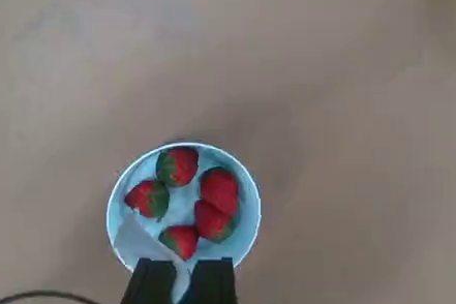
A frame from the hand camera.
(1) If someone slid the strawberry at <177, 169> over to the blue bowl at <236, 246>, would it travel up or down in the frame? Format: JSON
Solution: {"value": "down"}
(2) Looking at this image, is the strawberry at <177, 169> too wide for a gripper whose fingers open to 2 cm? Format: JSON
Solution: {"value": true}
